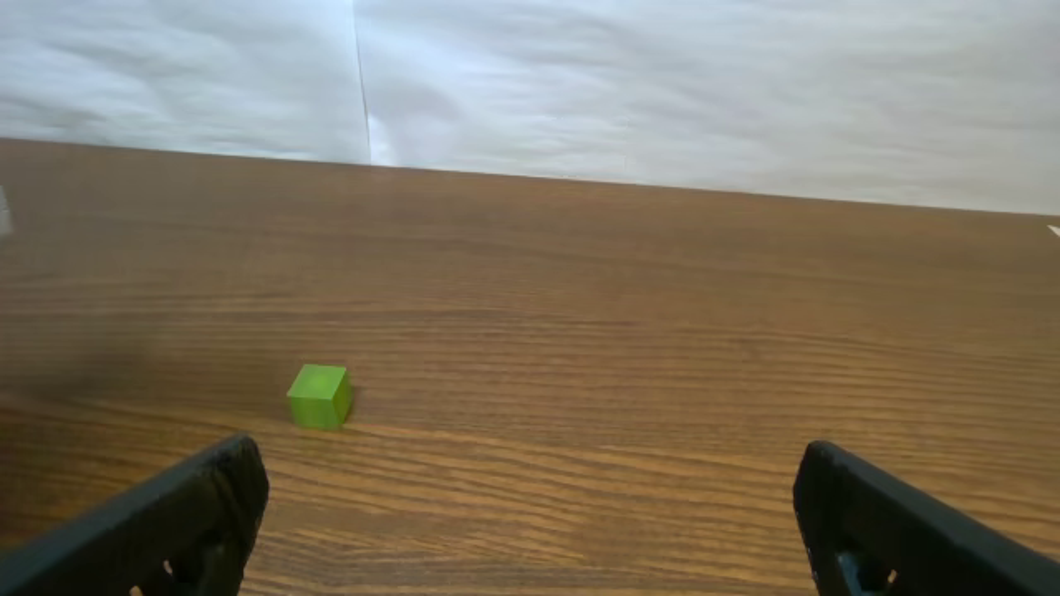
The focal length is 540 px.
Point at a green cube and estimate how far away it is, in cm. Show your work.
Pixel: (318, 394)
Edges: (289, 396), (350, 396)
Apparent span = 350 − 289 = 61 px
Physical span ≈ 3.4 cm
Distance from the camera = focal length × physical span / apparent span = 540 × 3.4 / 61 = 30.1 cm
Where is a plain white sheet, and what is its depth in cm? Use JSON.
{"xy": [207, 76], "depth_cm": 60.6}
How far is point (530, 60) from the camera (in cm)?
56.9
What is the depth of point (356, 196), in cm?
58.0
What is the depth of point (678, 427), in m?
0.335
